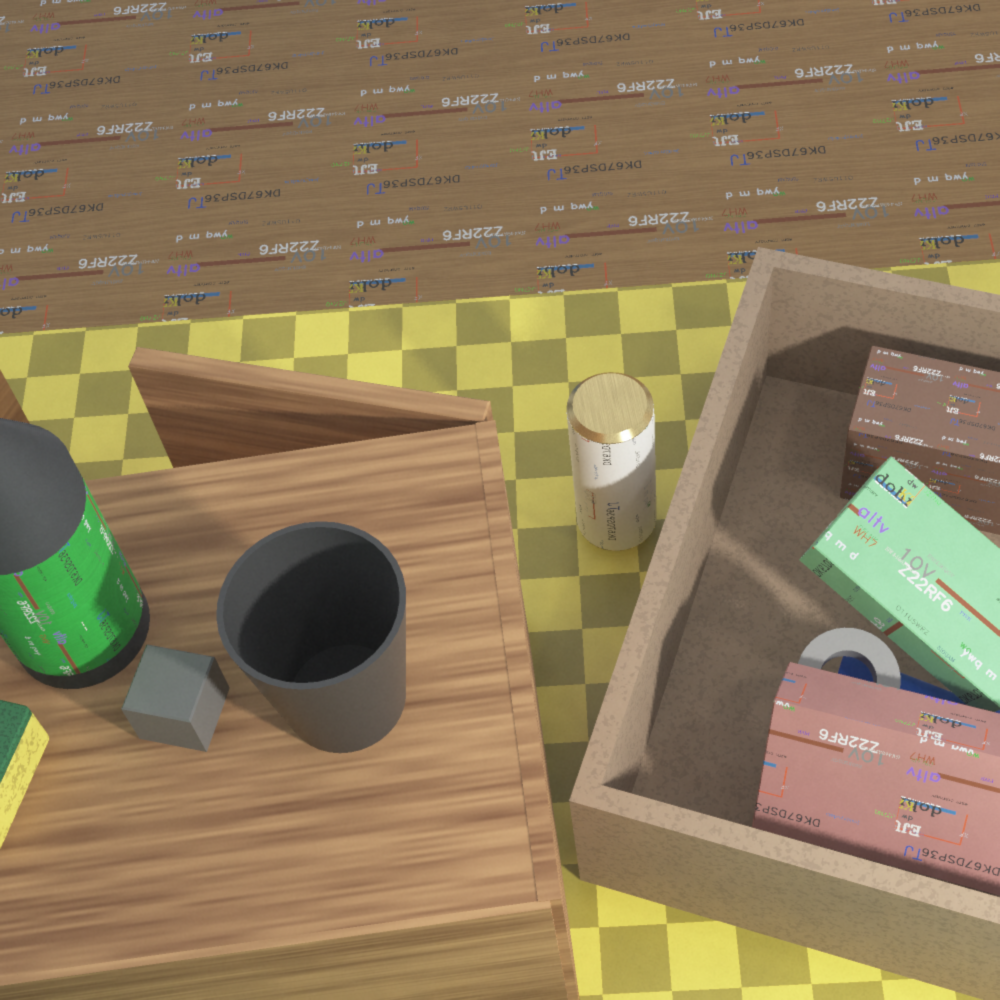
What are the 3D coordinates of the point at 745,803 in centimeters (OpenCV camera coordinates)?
(14.8, 18.2, 105.0)

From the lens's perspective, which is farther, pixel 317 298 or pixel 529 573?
pixel 317 298

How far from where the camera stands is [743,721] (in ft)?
3.54

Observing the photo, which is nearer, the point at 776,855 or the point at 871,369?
the point at 776,855

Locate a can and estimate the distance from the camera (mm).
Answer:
(613, 460), 1061 mm

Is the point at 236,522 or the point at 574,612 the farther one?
the point at 574,612

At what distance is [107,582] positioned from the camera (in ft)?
2.71

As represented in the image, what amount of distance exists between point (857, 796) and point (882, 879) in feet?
0.19

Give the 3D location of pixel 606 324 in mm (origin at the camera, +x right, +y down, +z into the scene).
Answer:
(77, -126, 1259)

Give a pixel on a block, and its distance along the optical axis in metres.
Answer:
(176,697), 0.821 metres

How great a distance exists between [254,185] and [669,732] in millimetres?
1395

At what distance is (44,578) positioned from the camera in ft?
2.57

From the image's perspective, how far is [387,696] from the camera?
80.2 cm

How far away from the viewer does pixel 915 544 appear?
991 mm

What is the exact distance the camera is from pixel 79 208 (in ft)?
7.52

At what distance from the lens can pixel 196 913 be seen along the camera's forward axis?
2.625ft

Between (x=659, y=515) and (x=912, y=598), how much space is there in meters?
0.23

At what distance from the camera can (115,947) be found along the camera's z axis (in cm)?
79.5

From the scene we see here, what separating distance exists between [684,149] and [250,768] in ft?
5.16
